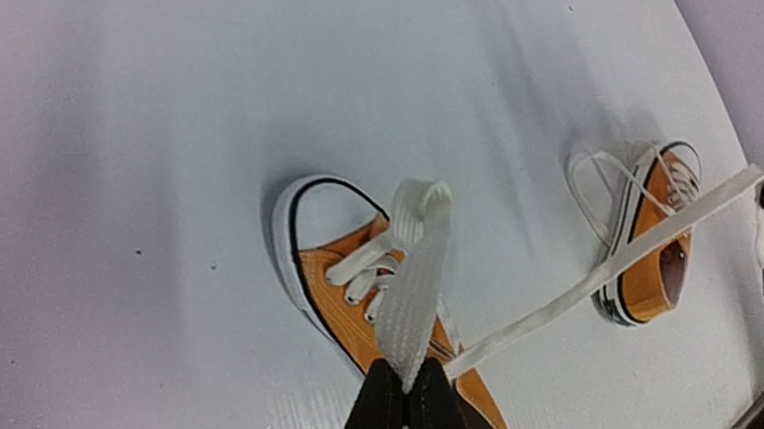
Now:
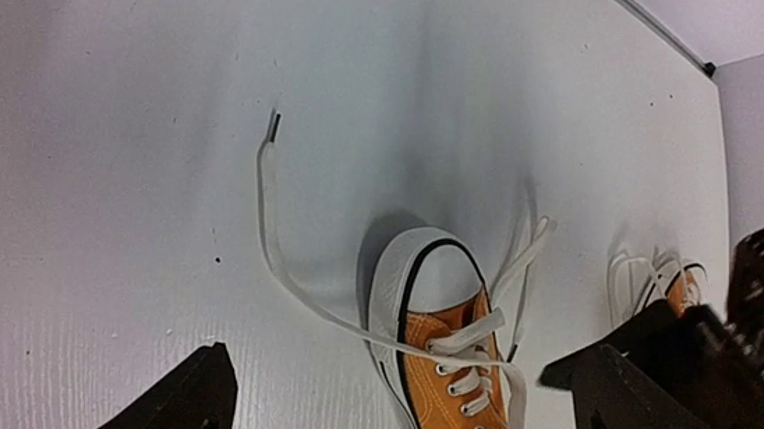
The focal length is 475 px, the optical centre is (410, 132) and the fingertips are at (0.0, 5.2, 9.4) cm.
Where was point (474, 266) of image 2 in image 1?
[362, 196]
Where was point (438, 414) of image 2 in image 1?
[361, 342]
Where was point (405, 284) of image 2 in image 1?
[288, 229]
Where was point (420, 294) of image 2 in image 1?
[304, 233]
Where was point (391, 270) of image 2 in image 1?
[279, 221]
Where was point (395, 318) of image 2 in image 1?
[291, 261]
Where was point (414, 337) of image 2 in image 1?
[313, 274]
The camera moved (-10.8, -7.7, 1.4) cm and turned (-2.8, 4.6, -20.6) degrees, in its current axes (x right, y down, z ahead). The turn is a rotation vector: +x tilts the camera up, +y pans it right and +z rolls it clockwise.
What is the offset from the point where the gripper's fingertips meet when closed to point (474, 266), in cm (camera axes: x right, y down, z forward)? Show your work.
In image 1: (362, 196)
Lens distortion: small
Corrected for the turn = (362, 196) rotated by (2.8, -4.6, 20.6) degrees = (309, 146)
Shift in x = 309 - 474 = -165 px
Pixels from centre = 309 - 410 = -101 px
Depth = (focal length * move right - pixels from centre * move ahead) / shift = (475 * (-10.8) - (-101) * 1.4) / (-165) = (-5130 - (-141.4)) / (-165) = -4988.6 / (-165) = 30.2 cm
Right of the camera ~ 4.2 cm
Down from the camera ~ 8.9 cm
From the fingertips = (right, down, depth) - fingertips = (4.2, 8.9, 30.2) - (0.0, 5.2, 9.4) = (4.2, 3.7, 20.8) cm
Between the fingers? no
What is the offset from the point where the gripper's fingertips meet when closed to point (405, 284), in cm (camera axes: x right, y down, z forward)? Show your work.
In image 1: (288, 229)
Lens distortion: small
Corrected for the turn = (288, 229) rotated by (2.8, -4.6, 20.6) degrees = (225, 151)
Shift in x = 225 - 405 = -180 px
Pixels from centre = 225 - 410 = -185 px
Depth = (focal length * move right - pixels from centre * move ahead) / shift = (475 * (-10.8) - (-185) * 1.4) / (-180) = (-5130 - (-259)) / (-180) = -4871 / (-180) = 27.1 cm
Right of the camera ~ -0.3 cm
Down from the camera ~ 9.0 cm
From the fingertips = (right, down, depth) - fingertips = (-0.3, 9.0, 27.1) - (0.0, 5.2, 9.4) = (-0.3, 3.8, 17.7) cm
Between the fingers? no
